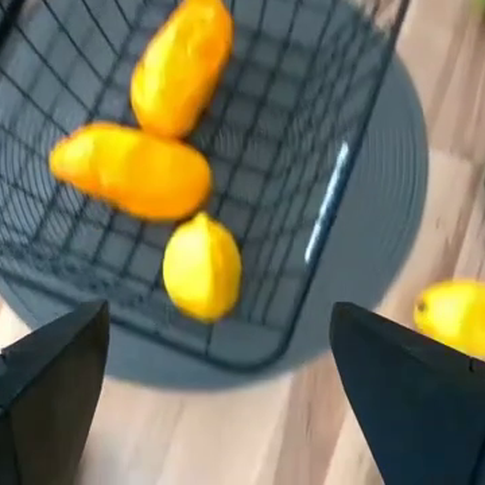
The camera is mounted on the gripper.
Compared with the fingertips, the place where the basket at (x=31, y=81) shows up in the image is higher.
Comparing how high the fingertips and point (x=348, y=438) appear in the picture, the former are higher.
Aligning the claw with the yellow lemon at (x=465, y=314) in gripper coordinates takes 16.6 centimetres to the right and 8.0 centimetres down.
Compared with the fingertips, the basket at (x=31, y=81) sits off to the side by 14.3 centimetres to the left.
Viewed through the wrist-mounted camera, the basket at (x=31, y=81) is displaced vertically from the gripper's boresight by 6.1 centimetres up.
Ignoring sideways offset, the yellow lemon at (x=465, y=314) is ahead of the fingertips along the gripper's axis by 14.9 centimetres.
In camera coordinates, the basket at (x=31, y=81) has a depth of 36.3 centimetres.
